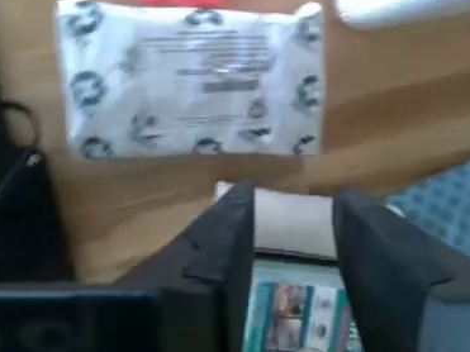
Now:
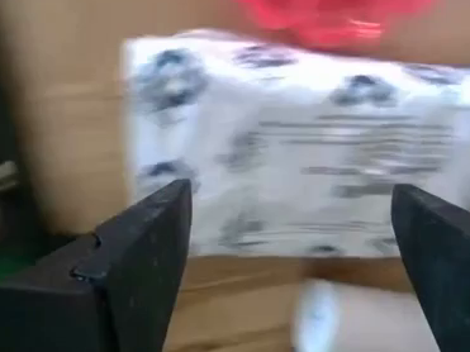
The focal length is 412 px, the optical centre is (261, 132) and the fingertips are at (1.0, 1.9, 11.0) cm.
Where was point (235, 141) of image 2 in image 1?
[127, 52]
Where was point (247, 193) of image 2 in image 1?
[140, 92]
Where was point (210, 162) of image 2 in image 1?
[112, 69]
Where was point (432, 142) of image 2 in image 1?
[256, 48]
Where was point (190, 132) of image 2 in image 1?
[97, 49]
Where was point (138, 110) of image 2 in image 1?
[63, 37]
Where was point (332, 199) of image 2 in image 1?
[200, 94]
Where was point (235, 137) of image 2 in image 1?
[126, 50]
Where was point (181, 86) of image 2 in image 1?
[88, 20]
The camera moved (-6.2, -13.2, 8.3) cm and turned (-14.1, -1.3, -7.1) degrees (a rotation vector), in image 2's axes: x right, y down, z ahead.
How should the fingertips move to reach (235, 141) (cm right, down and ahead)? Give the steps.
Same point in image 1: (127, 52)
Lens distortion: small
Corrected for the turn = (127, 52) rotated by (14.1, 1.3, 7.1) degrees = (144, -77)
Parallax in y = -77 - 141 = -218 px
Pixels from centre = -77 - 132 = -209 px
Depth = (focal length * move down - pixels from centre * move ahead) / parallax = (412 * (-13.2) - (-209) * 8.3) / (-218) = (-5438.4 - (-1734.7)) / (-218) = -3703.7 / (-218) = 17.0 cm
Right of the camera = (x - centre x) * depth / focal length = (235 - 261) * 17.0 / 412 = -1.1 cm
Down from the camera = (y - centre y) * depth / focal length = (141 - 132) * 17.0 / 412 = 0.4 cm
Offset = (right, down, depth) - fingertips = (-1.1, 0.4, 17.0) - (1.0, 1.9, 11.0) = (-2.1, -1.5, 6.0) cm
Between the fingers? no
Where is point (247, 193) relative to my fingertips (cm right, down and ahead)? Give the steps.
Same point in image 1: (140, 92)
Lens distortion: small
Corrected for the turn = (140, 92) rotated by (14.1, 1.3, 7.1) degrees = (156, -30)
Parallax in y = -30 - 193 = -223 px
Pixels from centre = -30 - 132 = -162 px
Depth = (focal length * move down - pixels from centre * move ahead) / parallax = (412 * (-13.2) - (-162) * 8.3) / (-223) = (-5438.4 - (-1344.6)) / (-223) = -4093.8 / (-223) = 18.4 cm
Right of the camera = (x - centre x) * depth / focal length = (247 - 261) * 18.4 / 412 = -0.6 cm
Down from the camera = (y - centre y) * depth / focal length = (193 - 132) * 18.4 / 412 = 2.7 cm
Offset = (right, down, depth) - fingertips = (-0.6, 2.7, 18.4) - (1.0, 1.9, 11.0) = (-1.6, 0.8, 7.4) cm
Between the fingers? no
